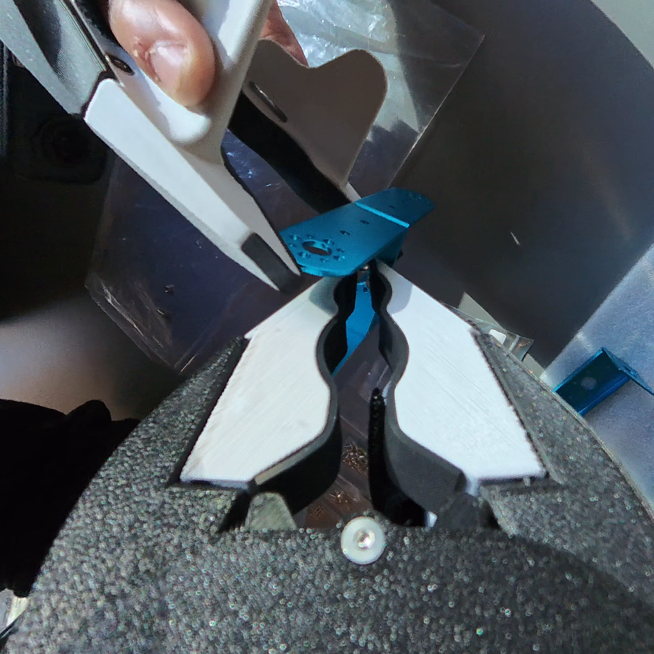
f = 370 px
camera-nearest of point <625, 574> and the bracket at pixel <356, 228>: Point <625, 574>
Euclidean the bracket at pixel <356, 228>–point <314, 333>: 0.043 metres
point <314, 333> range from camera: 0.097 metres
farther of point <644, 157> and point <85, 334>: Point <85, 334>
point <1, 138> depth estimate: 0.166 metres
